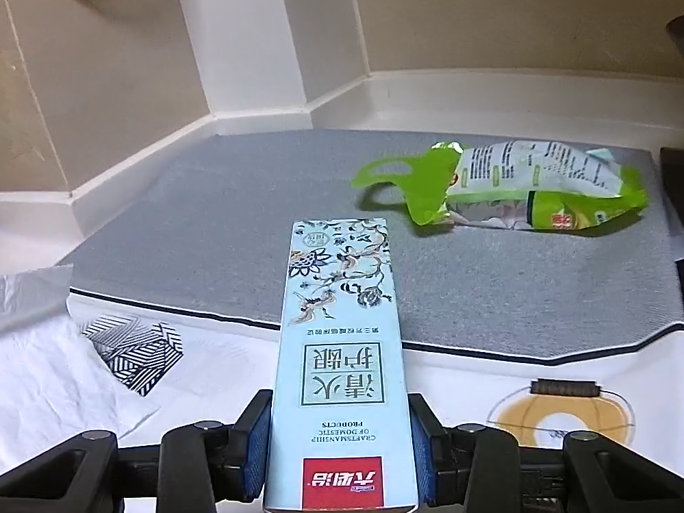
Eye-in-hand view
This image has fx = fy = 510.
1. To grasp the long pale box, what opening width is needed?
1.4 inches.
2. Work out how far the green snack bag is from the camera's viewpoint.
13.1 inches.
